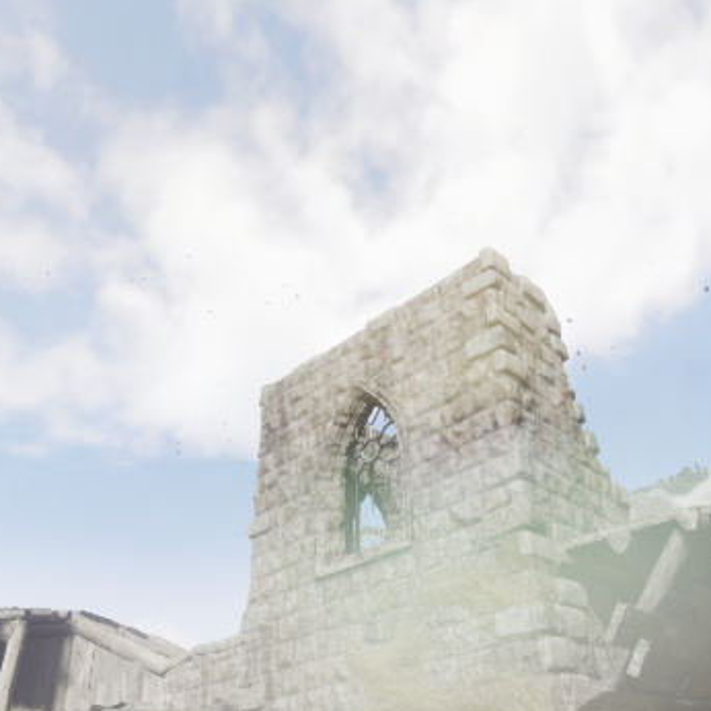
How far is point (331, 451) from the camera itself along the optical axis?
11.7 m

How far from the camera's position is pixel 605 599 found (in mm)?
8709

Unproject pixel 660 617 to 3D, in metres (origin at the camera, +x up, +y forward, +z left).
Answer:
(-3.12, 7.03, -3.61)

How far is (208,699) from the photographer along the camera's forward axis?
44.7ft

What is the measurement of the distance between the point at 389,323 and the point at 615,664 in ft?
22.7

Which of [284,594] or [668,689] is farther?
[284,594]

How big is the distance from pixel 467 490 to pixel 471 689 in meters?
2.64

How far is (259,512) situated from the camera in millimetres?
12655

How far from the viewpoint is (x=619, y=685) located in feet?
22.6

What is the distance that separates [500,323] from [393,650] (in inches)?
199

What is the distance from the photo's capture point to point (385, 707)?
28.0ft

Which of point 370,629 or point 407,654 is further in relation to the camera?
point 370,629

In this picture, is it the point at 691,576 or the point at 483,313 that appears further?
the point at 483,313

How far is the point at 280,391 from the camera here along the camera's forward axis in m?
13.9

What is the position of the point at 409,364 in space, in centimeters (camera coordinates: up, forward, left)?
(-22, 1114, -98)

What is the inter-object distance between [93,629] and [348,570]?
1525 centimetres

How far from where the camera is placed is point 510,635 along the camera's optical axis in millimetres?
7559

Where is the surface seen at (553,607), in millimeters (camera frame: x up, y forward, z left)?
(-3158, 7604, -2469)

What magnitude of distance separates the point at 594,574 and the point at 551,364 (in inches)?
145

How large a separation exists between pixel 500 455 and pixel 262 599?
5.36 m

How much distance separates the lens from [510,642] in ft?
24.7

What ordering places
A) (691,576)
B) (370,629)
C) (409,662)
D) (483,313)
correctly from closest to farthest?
1. (691,576)
2. (409,662)
3. (370,629)
4. (483,313)

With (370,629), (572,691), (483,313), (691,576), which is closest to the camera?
(572,691)
